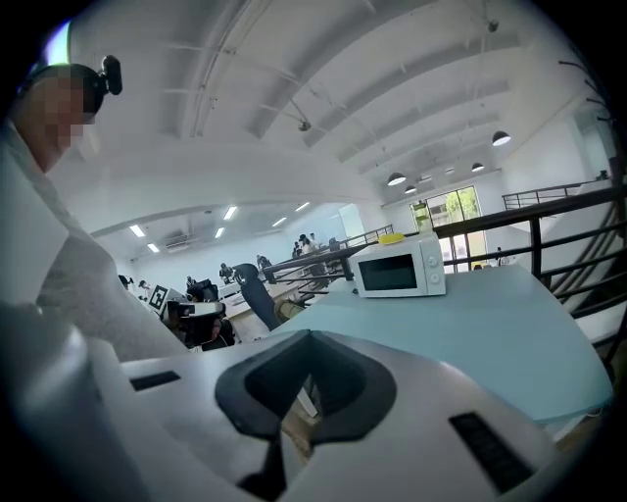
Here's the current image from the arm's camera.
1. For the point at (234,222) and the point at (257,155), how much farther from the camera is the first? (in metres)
around 3.60 m
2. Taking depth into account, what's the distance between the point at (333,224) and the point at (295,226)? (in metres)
around 1.77 m
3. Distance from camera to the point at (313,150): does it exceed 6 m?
nope
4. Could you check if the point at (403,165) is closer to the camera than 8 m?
yep
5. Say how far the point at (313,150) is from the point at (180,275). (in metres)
around 6.63 m
